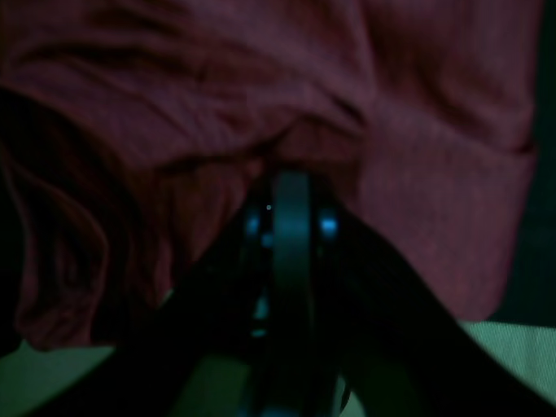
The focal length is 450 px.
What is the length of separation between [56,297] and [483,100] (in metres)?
0.191

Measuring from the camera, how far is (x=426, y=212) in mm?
163

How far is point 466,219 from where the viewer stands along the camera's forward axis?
0.162 metres

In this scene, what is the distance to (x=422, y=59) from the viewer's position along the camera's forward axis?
154mm

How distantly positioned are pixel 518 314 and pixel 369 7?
14.5 centimetres

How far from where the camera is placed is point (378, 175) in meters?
0.164

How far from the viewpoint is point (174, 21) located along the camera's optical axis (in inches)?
6.44

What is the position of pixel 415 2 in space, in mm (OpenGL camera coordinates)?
(46, 68, -151)

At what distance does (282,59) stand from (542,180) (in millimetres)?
112

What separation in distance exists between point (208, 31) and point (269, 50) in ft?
0.074

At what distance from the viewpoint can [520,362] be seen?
98.3 centimetres

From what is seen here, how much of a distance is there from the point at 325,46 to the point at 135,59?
0.069 m

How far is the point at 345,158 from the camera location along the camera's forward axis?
16.4cm

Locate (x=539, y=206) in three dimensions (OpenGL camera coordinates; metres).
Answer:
(0.107, 0.001, -0.177)

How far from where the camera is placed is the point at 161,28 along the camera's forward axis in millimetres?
166

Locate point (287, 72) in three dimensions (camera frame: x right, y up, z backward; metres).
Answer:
(0.004, 0.047, -0.160)

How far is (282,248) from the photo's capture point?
91 millimetres

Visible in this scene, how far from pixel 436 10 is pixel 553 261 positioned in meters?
0.114
